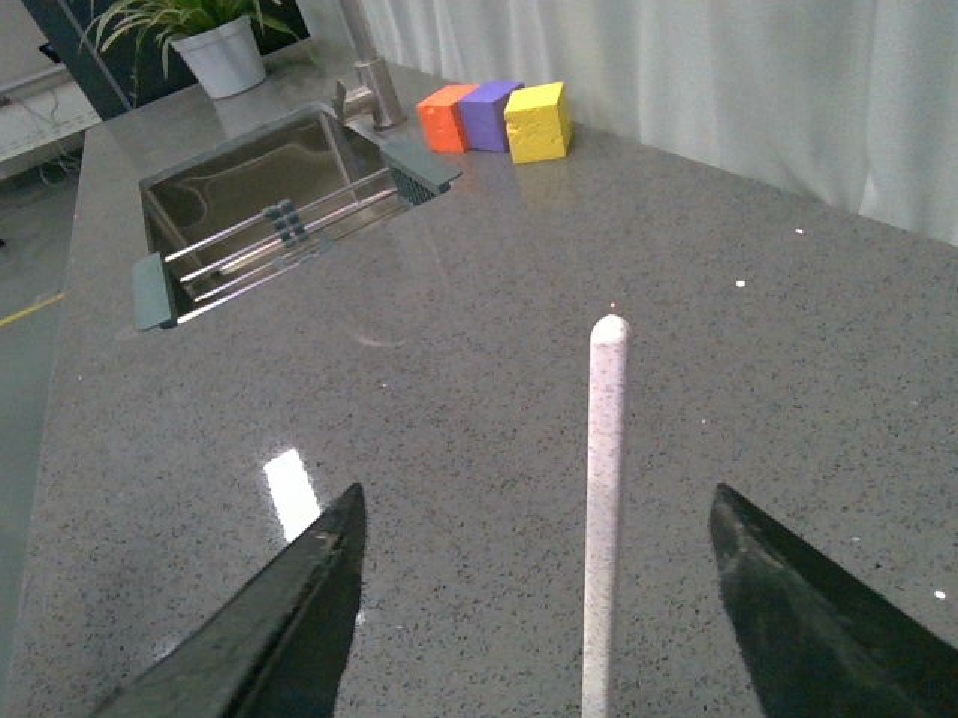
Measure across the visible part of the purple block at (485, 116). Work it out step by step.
Real size: about 7.9 cm
Opposite edges: (478, 149), (493, 82)
Size in the image = sqrt((493 - 478)^2 + (149 - 82)^2) = 69 px
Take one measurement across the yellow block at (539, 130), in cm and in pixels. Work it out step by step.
Real size: about 8.2 cm
Opposite edges: (531, 86), (544, 158)
Size in the image = sqrt((544 - 531)^2 + (158 - 86)^2) = 73 px
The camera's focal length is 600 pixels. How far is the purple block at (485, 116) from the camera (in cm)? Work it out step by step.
Depth = focal length * real size / size in the image = 600 * 7.9 / 69 = 68.7 cm
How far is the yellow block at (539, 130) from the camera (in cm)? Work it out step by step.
Depth = focal length * real size / size in the image = 600 * 8.2 / 73 = 67.4 cm
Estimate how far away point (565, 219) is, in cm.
57.7
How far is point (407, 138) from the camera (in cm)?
84.3
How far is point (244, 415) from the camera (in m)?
0.47
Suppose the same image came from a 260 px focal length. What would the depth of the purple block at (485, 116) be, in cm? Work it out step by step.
Depth = focal length * real size / size in the image = 260 * 7.9 / 69 = 29.8 cm
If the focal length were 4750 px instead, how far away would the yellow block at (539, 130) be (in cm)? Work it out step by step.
Depth = focal length * real size / size in the image = 4750 * 8.2 / 73 = 533.6 cm
